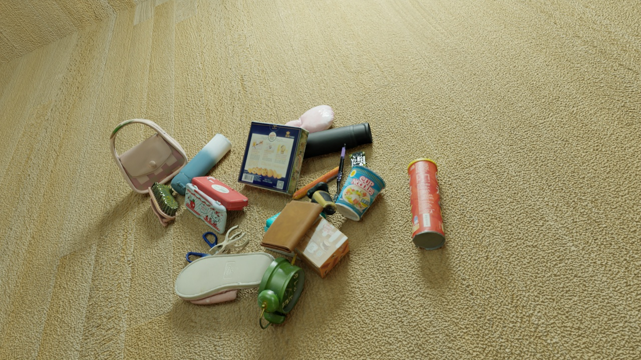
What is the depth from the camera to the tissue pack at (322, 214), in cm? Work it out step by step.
Opposite edges: (264, 227), (324, 213)
Real size across the view ≈ 15.1 cm
Size in pixels = √((324 - 264)² + (227 - 213)²) = 62 px
Focal length ≈ 460 px
Distance = focal length × real size / size in pixels = 460 × 15.1 / 62 = 112.0 cm
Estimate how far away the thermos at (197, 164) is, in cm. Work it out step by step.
Opposite edges: (226, 138), (175, 190)
Real size across the view ≈ 22.6 cm
Size in pixels = √((226 - 175)² + (190 - 138)²) = 73 px
Distance = focal length × real size / size in pixels = 460 × 22.6 / 73 = 142.4 cm
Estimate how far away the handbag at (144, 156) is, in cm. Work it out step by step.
Opposite edges: (123, 121), (166, 182)
Real size across the view ≈ 22.8 cm
Size in pixels = √((166 - 123)² + (182 - 121)²) = 75 px
Distance = focal length × real size / size in pixels = 460 × 22.8 / 75 = 139.8 cm
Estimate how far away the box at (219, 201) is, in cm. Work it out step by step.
Opposite edges: (195, 177), (239, 210)
Real size across the view ≈ 15.5 cm
Size in pixels = √((239 - 195)² + (210 - 177)²) = 55 px
Distance = focal length × real size / size in pixels = 460 × 15.5 / 55 = 129.6 cm
